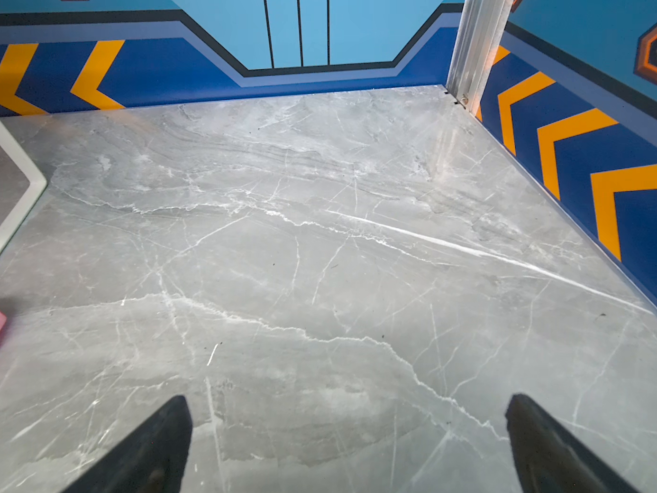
> How far to go forward till I'm level with the white frame bar located at (x=4, y=137)? (in centimeters) A rough figure will do.
About 18 cm
> Gripper-to-white frame bar located at (x=4, y=137) alignment offset, please. (in centimeters) A rough figure will do.
Left 26 cm, up 4 cm
